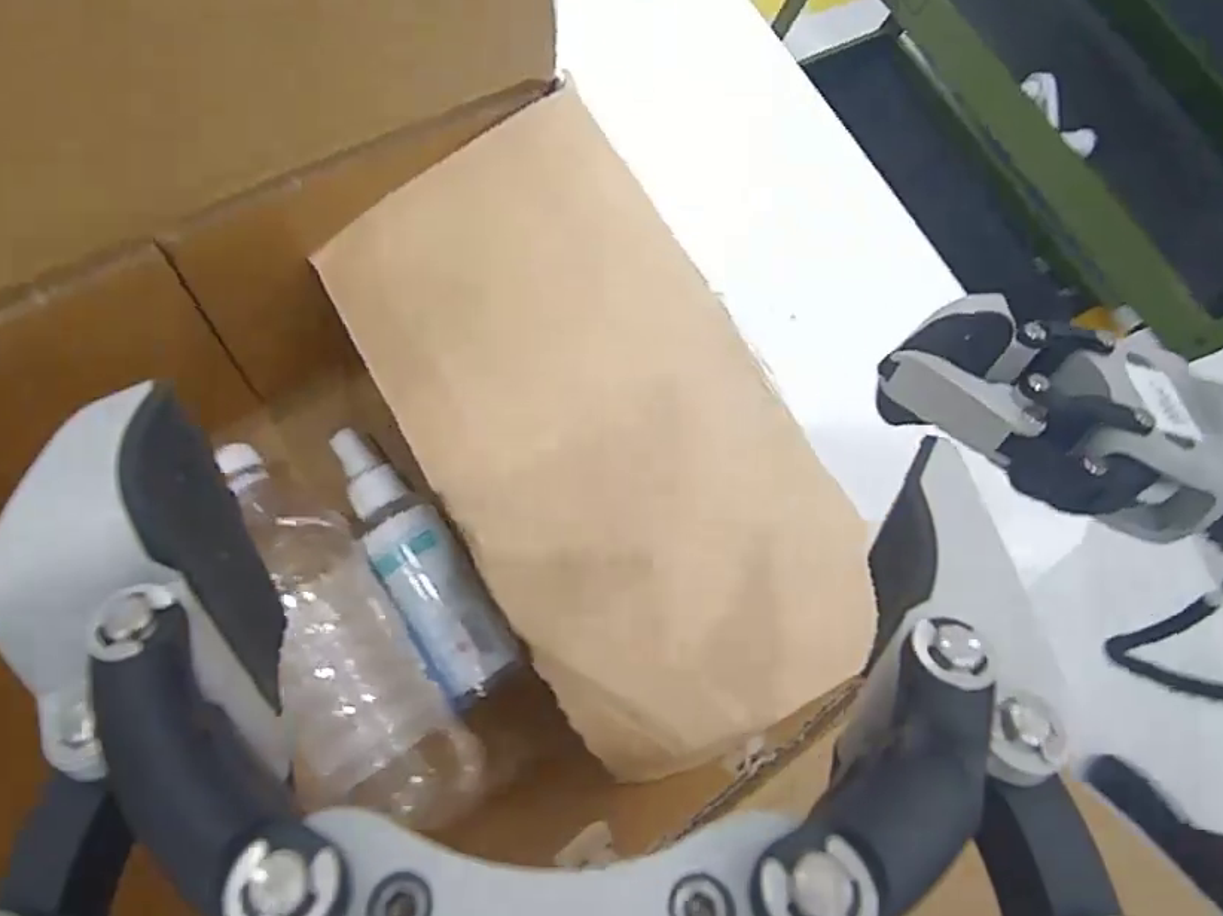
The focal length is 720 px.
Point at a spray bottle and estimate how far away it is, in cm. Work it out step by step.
Position in the image: (420, 586)
Opposite edges: (338, 431), (491, 687)
Size in pixels = sqrt((491 - 338)**2 + (687 - 431)**2) = 298 px
Real size ~ 13.7 cm
Depth = focal length * real size / size in pixels = 720 * 13.7 / 298 = 33.1 cm
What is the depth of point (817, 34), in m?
1.29
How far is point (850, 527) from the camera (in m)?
0.24
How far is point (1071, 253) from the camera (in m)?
1.12
